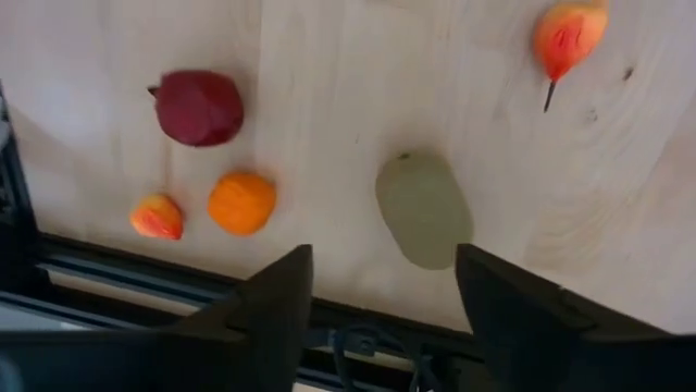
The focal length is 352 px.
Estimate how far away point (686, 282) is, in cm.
22.1
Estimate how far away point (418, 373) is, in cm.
26.1
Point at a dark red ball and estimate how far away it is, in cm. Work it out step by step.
Location: (198, 107)
Edge pixels: (156, 107), (242, 107)
Apparent size = 242 - 156 = 86 px
True size: about 4.7 cm
Distance from the camera = focal length * true size / apparent size = 352 * 4.7 / 86 = 19.2 cm
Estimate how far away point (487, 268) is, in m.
0.085
